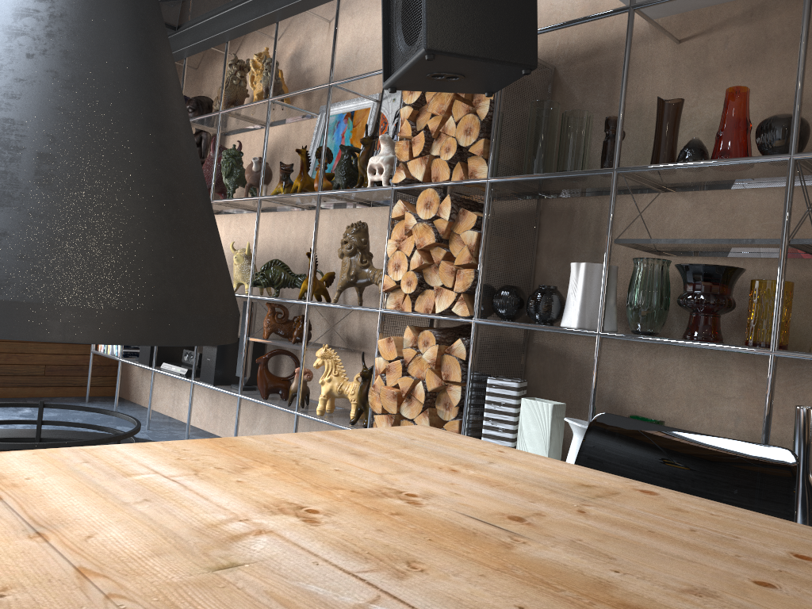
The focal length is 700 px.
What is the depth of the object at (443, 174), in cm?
324.1
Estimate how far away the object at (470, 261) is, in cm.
298.5
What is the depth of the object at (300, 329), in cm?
386.2
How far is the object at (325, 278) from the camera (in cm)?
384.9
